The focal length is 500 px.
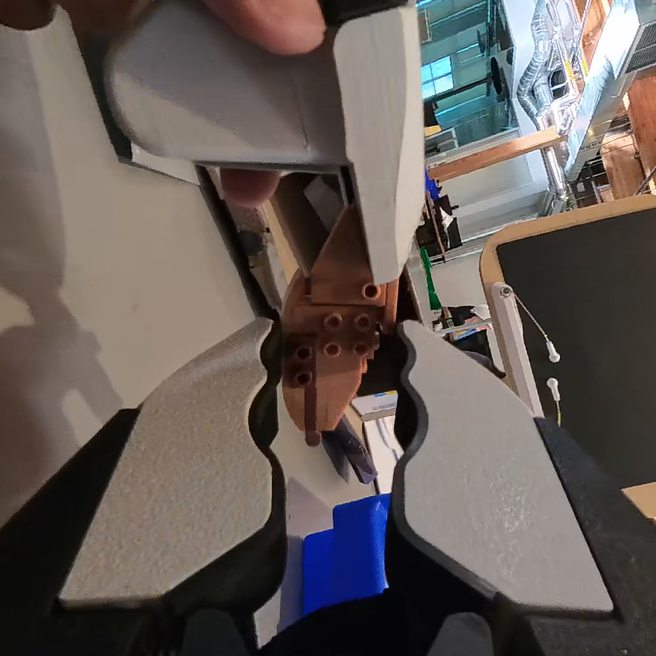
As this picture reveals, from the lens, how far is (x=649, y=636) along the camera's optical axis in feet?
0.186

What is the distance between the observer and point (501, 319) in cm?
53.3

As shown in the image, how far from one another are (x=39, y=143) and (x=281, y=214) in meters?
0.227

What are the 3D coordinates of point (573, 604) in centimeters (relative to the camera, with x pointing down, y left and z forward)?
(3.5, -3.1, 6.0)

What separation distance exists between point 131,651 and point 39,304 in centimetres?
12.4

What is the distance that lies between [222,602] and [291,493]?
8.68 inches

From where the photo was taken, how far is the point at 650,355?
1.725 ft

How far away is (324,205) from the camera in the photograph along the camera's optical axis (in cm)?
47.9

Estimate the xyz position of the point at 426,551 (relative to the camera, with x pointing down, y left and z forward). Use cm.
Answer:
(3.1, -1.4, 6.7)

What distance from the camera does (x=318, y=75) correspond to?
0.096 m

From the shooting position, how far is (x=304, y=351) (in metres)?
0.131

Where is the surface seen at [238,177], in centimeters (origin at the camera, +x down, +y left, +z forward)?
(-4.2, 2.5, 14.5)

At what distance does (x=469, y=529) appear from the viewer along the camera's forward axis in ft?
0.230

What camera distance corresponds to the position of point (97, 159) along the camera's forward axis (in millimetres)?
199

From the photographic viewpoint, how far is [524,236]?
556 mm
